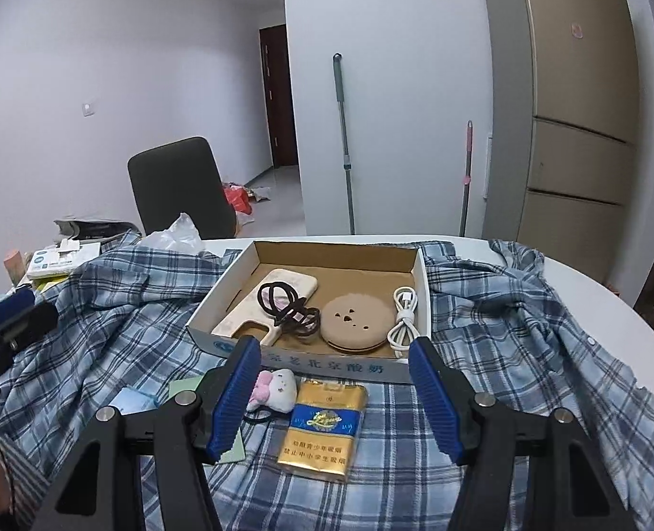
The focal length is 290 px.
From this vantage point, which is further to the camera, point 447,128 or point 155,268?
point 447,128

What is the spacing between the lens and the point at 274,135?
3907mm

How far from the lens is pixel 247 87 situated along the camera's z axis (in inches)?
122.61

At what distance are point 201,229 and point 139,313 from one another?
86.4 centimetres

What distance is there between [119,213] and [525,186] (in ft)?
7.357

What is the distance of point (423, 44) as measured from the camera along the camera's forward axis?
38.42 inches

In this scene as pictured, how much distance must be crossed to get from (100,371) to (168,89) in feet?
8.116

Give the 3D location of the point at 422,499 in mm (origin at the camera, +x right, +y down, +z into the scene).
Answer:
(69, 171, 153)

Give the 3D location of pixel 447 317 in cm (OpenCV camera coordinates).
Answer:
(14.1, 6.1, 32.0)

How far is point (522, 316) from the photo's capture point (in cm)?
24.8

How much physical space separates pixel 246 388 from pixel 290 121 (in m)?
4.228

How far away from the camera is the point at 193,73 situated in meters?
2.107

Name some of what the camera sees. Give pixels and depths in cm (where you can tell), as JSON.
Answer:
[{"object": "pink-white plush hair tie", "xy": [276, 388]}, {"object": "open cardboard box", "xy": [257, 252], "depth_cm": 42.7}, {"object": "beige phone case", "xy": [276, 290]}, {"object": "blue plaid shirt", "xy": [500, 328], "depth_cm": 29.1}, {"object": "white cable", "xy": [404, 319]}, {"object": "gold-blue pack", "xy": [323, 428], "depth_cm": 20.1}]

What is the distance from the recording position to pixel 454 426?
65 millimetres

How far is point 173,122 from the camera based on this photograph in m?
2.020

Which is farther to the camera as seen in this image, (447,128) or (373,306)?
(447,128)

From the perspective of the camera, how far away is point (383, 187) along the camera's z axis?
4.528 feet

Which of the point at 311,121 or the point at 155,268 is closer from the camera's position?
the point at 155,268
